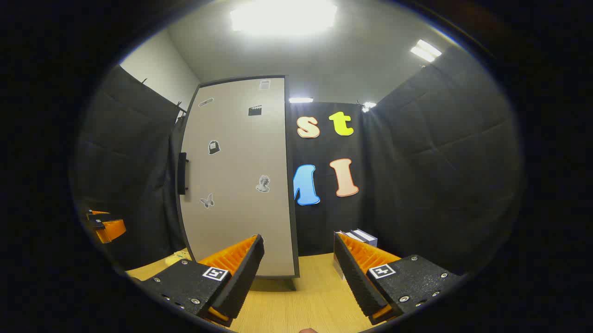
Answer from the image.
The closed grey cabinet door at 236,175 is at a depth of 40.1 cm.
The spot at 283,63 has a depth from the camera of 182.0 cm.
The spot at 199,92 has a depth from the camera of 43.3 cm.
